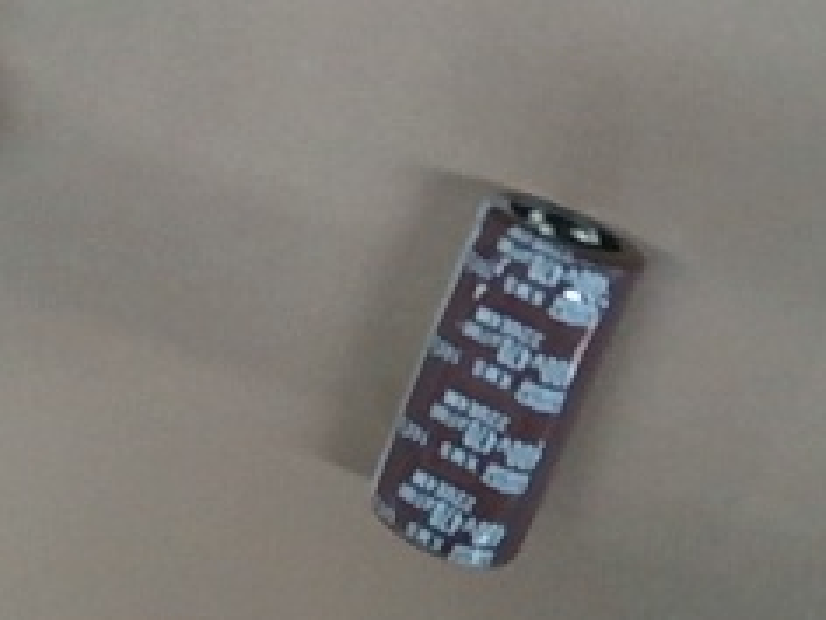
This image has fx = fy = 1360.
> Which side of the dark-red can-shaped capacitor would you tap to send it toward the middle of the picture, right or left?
Right
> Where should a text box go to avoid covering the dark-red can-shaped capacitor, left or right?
Left
